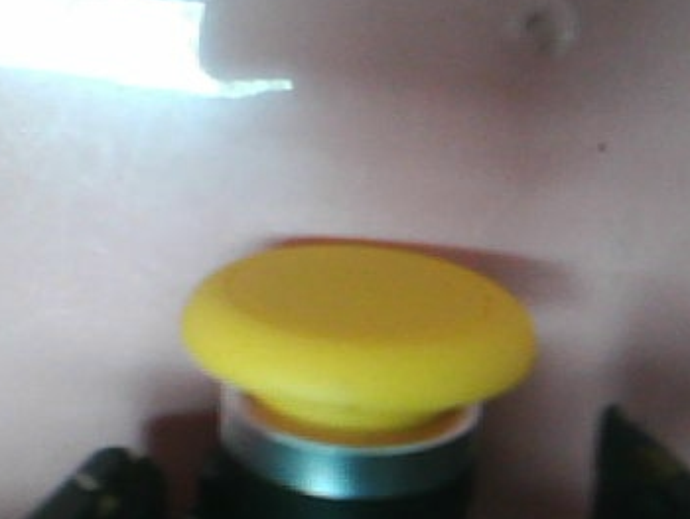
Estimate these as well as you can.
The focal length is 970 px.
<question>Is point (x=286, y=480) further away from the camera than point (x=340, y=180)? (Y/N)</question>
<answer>N</answer>
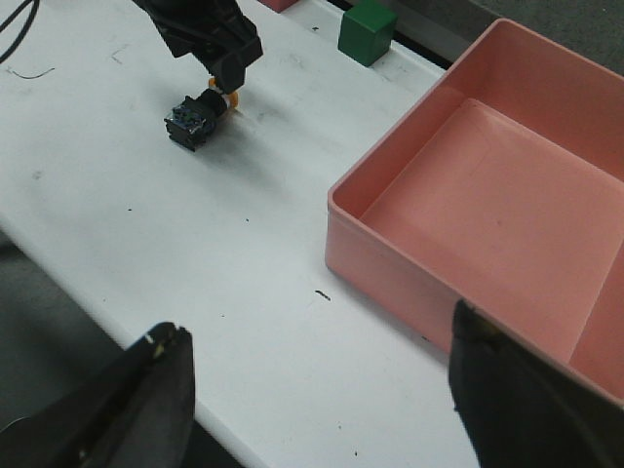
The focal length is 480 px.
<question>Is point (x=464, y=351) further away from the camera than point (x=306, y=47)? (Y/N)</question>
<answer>N</answer>
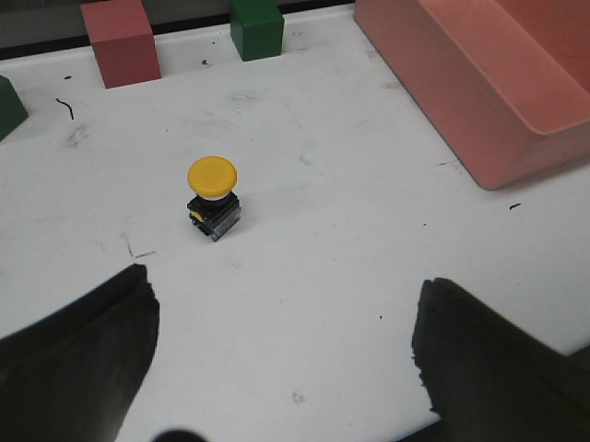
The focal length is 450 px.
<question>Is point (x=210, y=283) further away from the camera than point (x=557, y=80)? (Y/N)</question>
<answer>N</answer>
